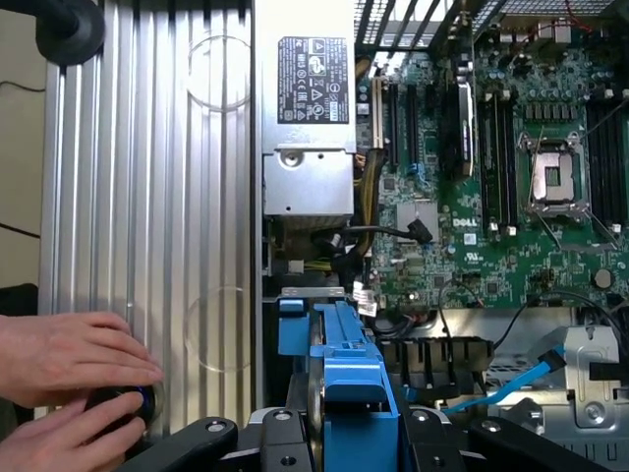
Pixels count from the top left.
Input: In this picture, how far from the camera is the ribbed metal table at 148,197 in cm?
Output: Roughly 43.7 centimeters from the viewpoint.
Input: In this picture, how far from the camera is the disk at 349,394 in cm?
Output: 10.0 centimeters or so.
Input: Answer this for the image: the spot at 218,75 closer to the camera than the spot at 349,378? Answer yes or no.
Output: no
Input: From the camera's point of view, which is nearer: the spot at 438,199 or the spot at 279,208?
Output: It looks like the spot at 279,208 is nearer.
